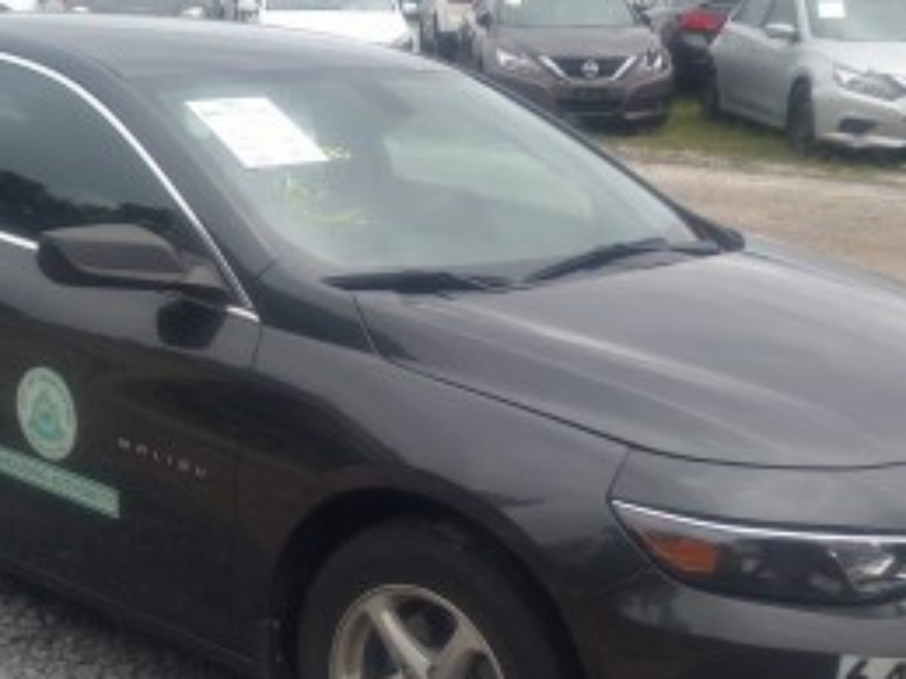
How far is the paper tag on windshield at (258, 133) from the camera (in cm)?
464.1
